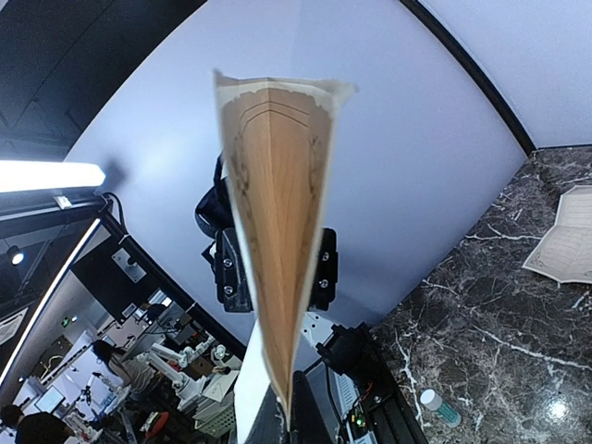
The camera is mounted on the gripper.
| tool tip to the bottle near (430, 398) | 36.4 cm |
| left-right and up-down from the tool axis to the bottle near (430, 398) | right by 18.8 cm, then down by 27.2 cm |
